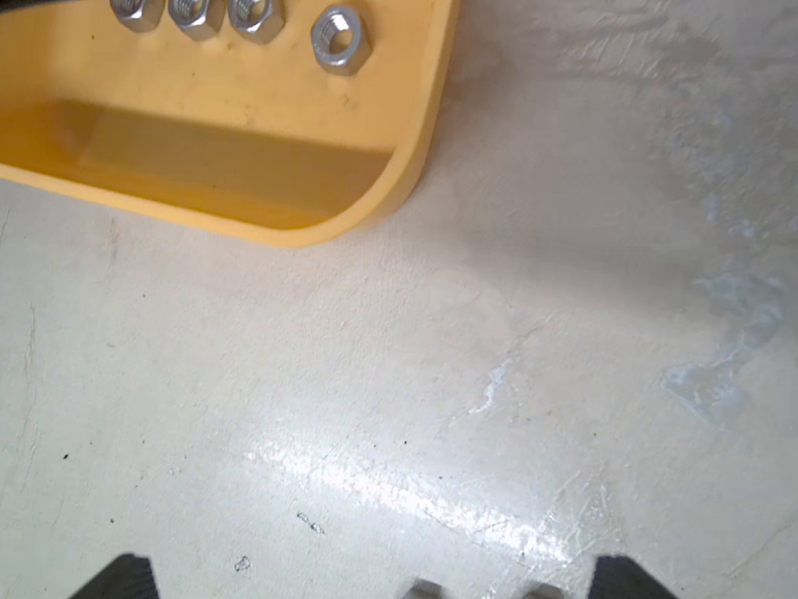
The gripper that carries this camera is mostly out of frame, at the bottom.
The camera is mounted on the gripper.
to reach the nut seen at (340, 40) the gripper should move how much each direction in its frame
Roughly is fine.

Left: 17 millimeters; up: 99 millimeters; forward: 191 millimeters.

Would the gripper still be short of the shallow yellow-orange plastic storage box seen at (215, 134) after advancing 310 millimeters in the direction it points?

No.

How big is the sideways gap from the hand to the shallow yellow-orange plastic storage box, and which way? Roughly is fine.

Left: 85 millimeters.

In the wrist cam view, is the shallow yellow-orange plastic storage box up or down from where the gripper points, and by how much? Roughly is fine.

Up: 59 millimeters.

